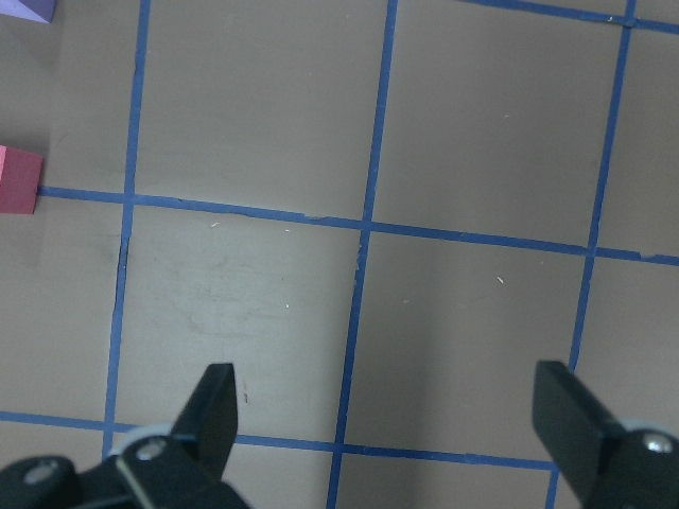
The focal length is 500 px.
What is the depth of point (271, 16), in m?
0.487
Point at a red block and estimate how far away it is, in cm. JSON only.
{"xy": [19, 180], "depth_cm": 46.4}
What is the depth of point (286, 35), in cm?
48.9
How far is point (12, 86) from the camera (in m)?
0.481
